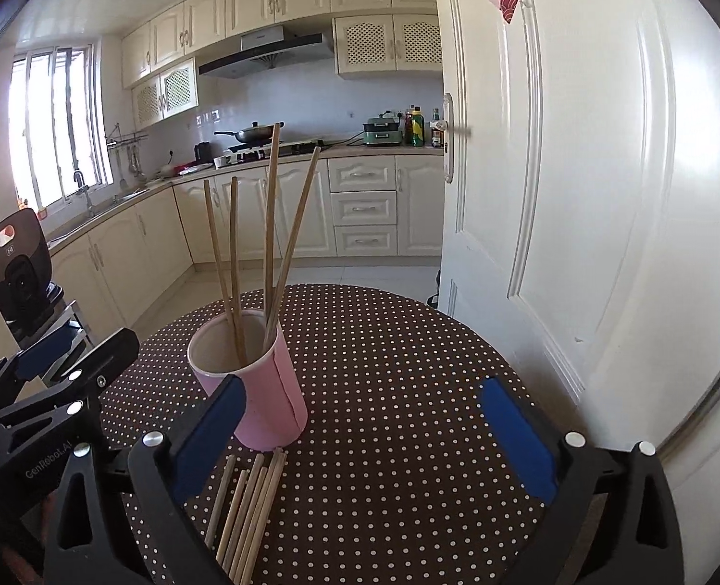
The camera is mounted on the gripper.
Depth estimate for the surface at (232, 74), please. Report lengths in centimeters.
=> Looks like 162.0 centimeters.
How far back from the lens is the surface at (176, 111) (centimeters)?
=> Estimated at 166.0 centimeters.
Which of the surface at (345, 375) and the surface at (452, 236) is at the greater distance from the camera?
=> The surface at (452, 236).
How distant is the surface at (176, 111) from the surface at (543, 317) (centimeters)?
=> approx 257.9 centimeters
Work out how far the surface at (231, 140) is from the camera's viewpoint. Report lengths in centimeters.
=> 201.2 centimeters from the camera.
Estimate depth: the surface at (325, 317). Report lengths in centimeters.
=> It's about 40.1 centimeters away.
